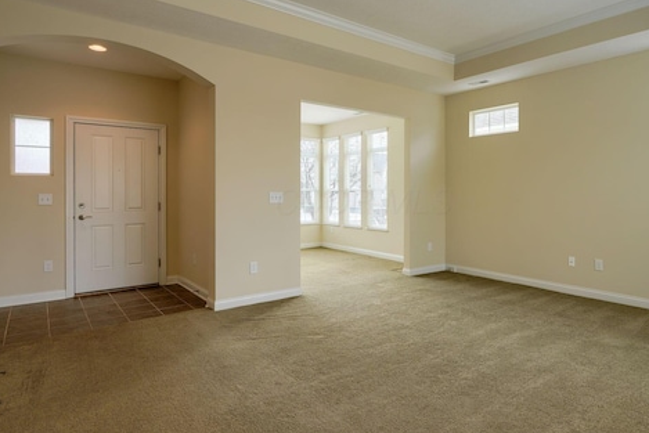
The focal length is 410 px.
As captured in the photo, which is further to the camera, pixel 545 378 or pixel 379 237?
pixel 379 237

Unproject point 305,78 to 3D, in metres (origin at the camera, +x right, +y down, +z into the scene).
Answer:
(-0.21, -1.68, 4.97)

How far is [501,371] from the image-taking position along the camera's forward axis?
289 centimetres

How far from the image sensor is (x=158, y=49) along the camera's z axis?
13.2 feet

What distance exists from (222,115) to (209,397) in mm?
2849

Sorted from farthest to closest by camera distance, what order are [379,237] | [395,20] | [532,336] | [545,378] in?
[379,237] > [395,20] > [532,336] > [545,378]

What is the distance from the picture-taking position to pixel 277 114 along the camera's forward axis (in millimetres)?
4815

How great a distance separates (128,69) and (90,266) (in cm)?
256

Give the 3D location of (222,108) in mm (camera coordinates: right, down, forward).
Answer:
(-1064, -1154, 4462)

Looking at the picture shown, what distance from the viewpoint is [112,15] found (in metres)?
3.72

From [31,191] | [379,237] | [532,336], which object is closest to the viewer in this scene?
[532,336]

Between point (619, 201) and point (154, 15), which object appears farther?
point (619, 201)

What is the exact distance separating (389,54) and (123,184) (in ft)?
12.7

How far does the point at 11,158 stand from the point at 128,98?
146 centimetres

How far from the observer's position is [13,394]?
112 inches

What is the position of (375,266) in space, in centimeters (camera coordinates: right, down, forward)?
(91, 85, 708)

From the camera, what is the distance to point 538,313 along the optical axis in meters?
4.19

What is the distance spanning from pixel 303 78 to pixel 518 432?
4.18 m

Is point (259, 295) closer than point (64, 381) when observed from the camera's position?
No

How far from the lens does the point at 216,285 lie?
4.53 m

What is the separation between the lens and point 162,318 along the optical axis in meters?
4.38

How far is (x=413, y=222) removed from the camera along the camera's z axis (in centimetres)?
620

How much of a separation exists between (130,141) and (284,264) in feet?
9.11
